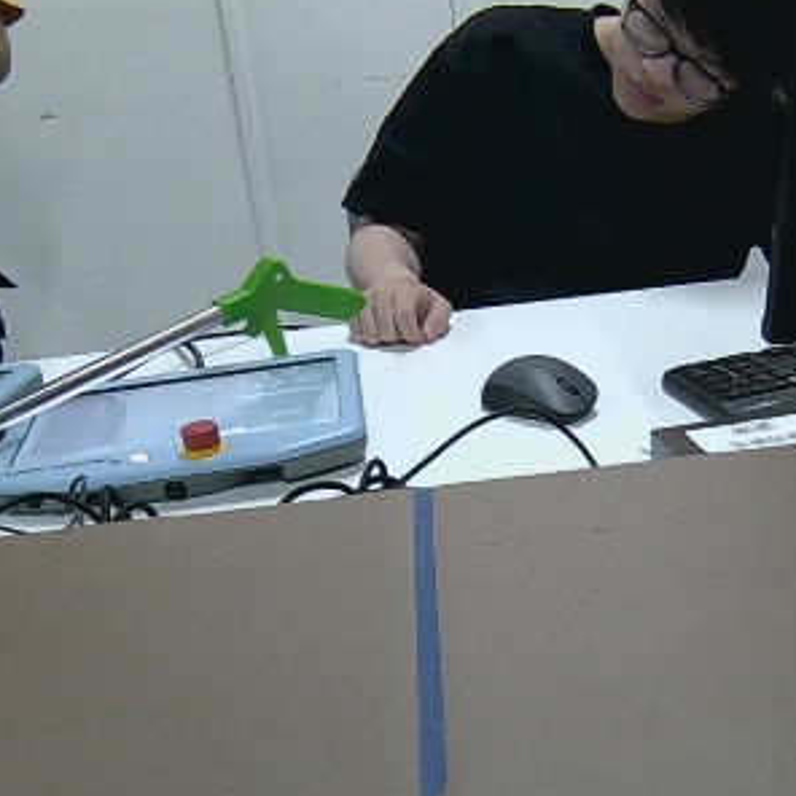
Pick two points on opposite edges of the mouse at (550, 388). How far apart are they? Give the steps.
Physical span ~ 9.3 cm
Edge pixels: (488, 377), (596, 397)
Span in the image = sqrt((596 - 488)**2 + (397 - 377)**2) = 110 px
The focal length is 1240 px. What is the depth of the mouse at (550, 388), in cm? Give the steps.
Depth = focal length * physical span / span in the image = 1240 * 9.3 / 110 = 104.8 cm
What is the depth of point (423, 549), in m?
0.611
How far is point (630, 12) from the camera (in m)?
1.270
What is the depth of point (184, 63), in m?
2.294
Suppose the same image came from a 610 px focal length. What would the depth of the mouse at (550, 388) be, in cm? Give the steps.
Depth = focal length * physical span / span in the image = 610 * 9.3 / 110 = 51.6 cm
